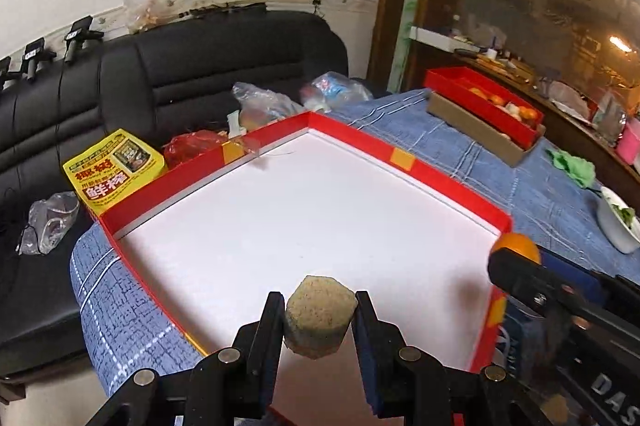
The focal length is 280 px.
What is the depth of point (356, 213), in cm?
24.4
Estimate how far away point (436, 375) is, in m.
0.067
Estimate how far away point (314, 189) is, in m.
0.257
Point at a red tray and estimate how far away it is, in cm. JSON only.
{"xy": [439, 81], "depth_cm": 44.0}
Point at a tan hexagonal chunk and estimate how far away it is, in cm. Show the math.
Position in the image: (322, 306)
Edge pixels: (286, 305), (347, 328)
Size in pixels = √((347 − 286)² + (328 − 305)²) = 65 px
Actual size ≈ 2.4 cm
Depth = focal length × actual size / size in pixels = 280 × 2.4 / 65 = 10.3 cm
